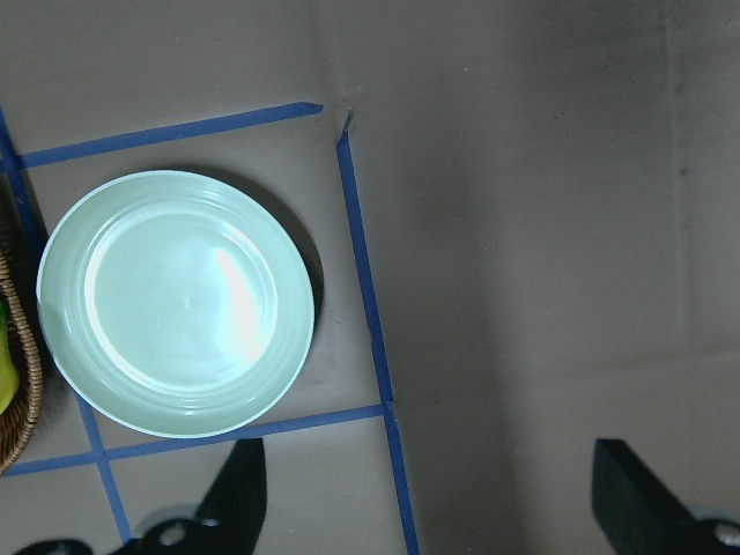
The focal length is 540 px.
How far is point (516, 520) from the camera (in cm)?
46.6
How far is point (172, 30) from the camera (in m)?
0.367
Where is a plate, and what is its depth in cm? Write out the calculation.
Pixel: (174, 286)
Opposite edges: (42, 324), (308, 283)
Apparent span = √((308 - 42)² + (324 - 283)²) = 269 px
Physical span ≈ 19.4 cm
Distance from the camera = focal length · physical span / apparent span = 540 · 19.4 / 269 = 38.9 cm
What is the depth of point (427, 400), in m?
0.437
